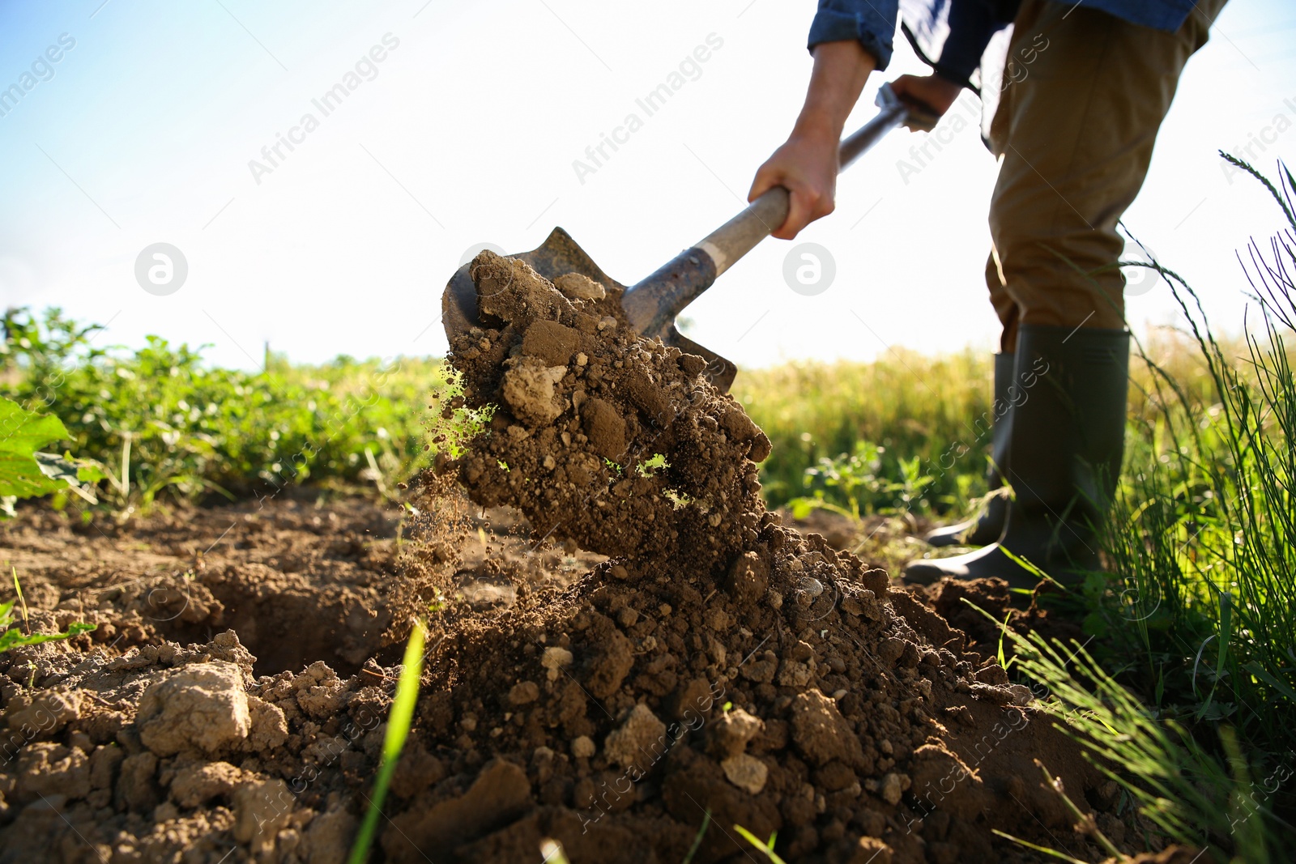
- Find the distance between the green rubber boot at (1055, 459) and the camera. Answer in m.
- about 1.087 m
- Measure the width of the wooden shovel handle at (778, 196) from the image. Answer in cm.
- about 3.3 cm
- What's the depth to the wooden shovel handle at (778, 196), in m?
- about 1.016 m
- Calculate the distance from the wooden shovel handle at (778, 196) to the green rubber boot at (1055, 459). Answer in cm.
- about 47.4 cm
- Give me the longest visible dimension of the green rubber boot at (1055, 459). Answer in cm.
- about 33.2 cm
